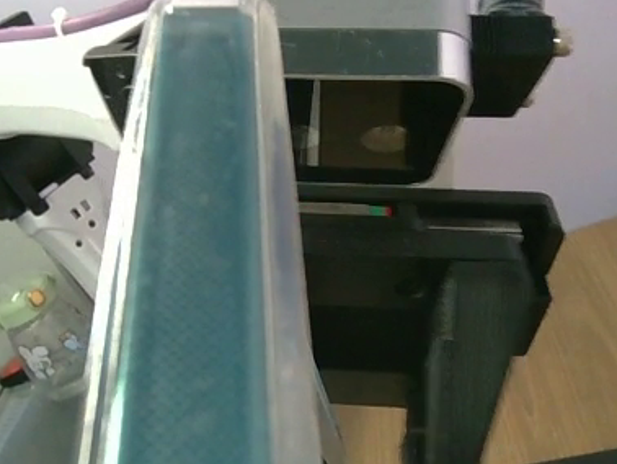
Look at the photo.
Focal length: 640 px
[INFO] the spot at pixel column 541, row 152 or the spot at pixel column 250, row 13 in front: The spot at pixel column 250, row 13.
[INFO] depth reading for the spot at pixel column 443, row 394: 5.7 inches.
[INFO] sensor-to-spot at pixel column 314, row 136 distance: 5.1 inches.
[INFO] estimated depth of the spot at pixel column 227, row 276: 2.3 inches.
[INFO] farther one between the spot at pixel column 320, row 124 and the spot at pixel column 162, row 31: The spot at pixel column 320, row 124.
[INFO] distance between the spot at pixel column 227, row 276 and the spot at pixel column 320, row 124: 2.8 inches.
